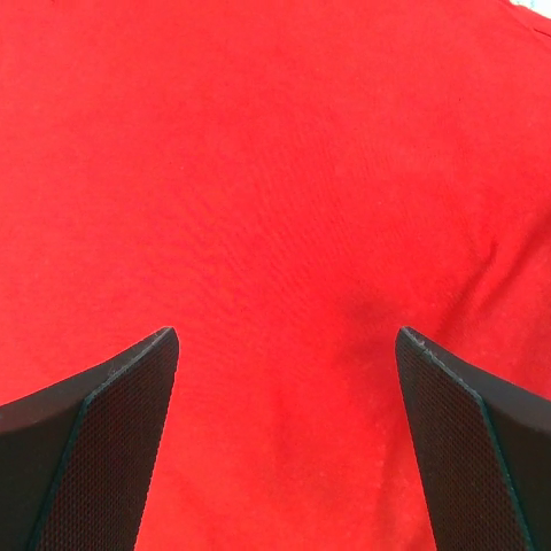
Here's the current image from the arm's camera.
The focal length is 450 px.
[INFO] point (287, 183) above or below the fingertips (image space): above
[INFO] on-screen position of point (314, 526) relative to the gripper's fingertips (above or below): below
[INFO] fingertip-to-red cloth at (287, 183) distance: 15.5 cm
